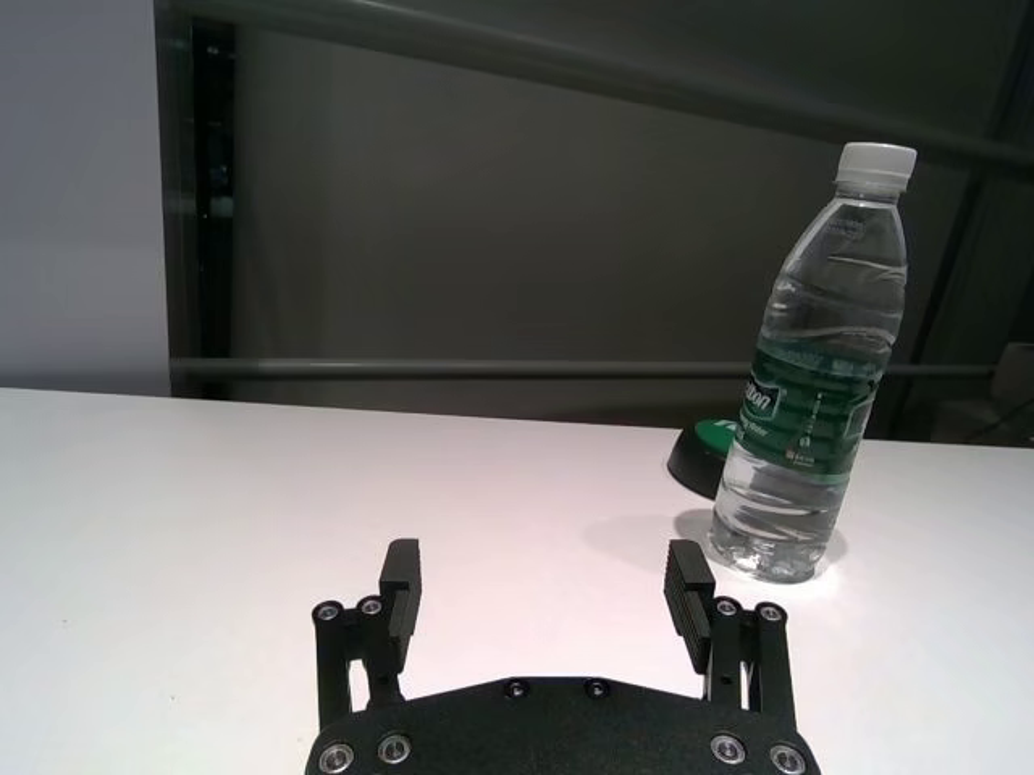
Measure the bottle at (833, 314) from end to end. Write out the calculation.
Real size: about 21.1 cm
Endpoints: (752, 574), (886, 145)
Apparent size = sqrt((886 - 752)^2 + (574 - 145)^2) = 449 px
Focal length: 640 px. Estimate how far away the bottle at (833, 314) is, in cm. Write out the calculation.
Depth = focal length * real size / apparent size = 640 * 21.1 / 449 = 30.1 cm
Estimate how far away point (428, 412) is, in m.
0.947
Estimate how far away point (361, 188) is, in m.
0.796
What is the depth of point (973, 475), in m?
0.521
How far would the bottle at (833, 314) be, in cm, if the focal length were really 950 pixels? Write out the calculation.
Depth = focal length * real size / apparent size = 950 * 21.1 / 449 = 44.6 cm
